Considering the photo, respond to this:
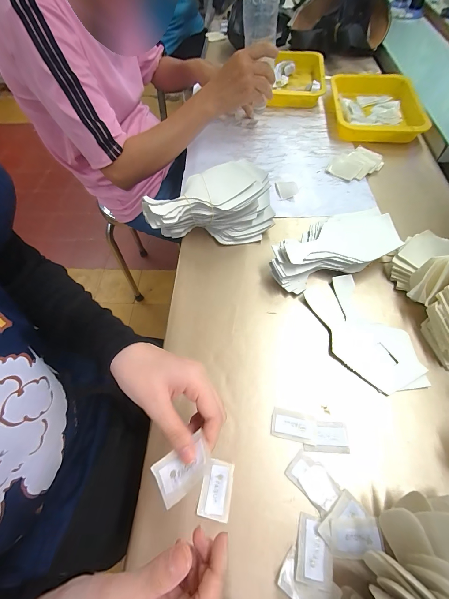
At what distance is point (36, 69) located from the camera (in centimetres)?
45.0

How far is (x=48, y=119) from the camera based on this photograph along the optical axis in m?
0.566

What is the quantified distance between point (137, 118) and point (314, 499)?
845 millimetres

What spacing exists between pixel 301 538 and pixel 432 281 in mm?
354

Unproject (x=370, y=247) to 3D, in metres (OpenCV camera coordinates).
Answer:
(0.222, -0.079, 0.399)

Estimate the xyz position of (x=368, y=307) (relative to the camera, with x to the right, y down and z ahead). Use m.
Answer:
(0.220, 0.012, 0.401)

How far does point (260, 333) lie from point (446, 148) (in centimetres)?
53.8

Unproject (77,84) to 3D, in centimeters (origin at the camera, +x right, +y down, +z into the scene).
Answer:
(-25.6, -37.6, 45.9)

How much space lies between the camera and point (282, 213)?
50.8cm

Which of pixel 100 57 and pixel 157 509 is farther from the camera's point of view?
pixel 100 57

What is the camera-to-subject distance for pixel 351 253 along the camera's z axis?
40.2cm

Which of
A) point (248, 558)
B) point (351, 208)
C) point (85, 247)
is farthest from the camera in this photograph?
point (85, 247)

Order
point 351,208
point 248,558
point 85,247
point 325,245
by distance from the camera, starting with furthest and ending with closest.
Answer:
point 85,247 → point 351,208 → point 325,245 → point 248,558

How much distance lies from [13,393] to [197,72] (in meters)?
0.736

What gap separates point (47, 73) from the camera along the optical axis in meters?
0.445

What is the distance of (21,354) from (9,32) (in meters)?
0.556

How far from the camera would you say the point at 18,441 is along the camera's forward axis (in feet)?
0.805

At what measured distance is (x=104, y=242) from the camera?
1.446 m

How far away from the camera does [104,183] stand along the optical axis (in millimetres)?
672

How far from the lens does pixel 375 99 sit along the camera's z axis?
0.636m

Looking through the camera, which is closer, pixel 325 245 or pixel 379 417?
pixel 379 417

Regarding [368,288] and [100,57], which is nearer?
[368,288]

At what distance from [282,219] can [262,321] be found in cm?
21.3
